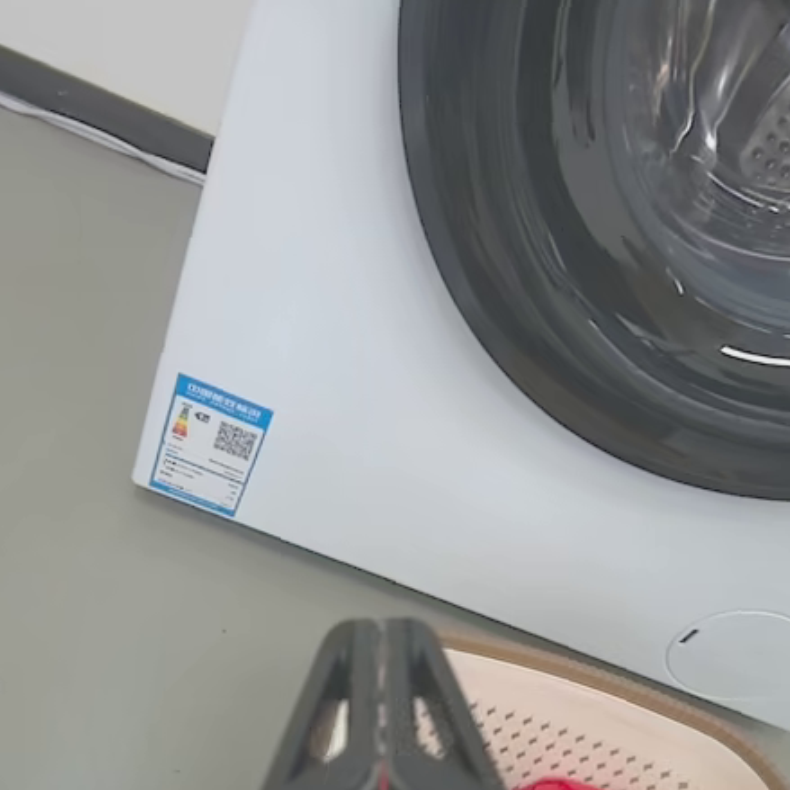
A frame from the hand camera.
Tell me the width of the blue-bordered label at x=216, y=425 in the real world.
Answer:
It's about 68mm across.
